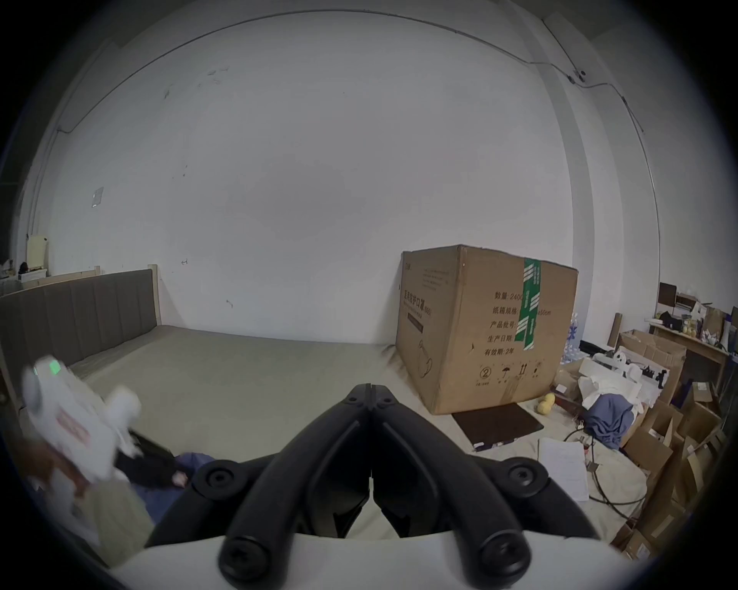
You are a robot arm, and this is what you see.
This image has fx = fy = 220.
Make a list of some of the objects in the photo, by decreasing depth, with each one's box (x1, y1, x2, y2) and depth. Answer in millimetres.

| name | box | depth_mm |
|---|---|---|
| large cardboard box | [396, 245, 577, 414] | 536 |
| yellow plush toy | [536, 393, 555, 415] | 520 |

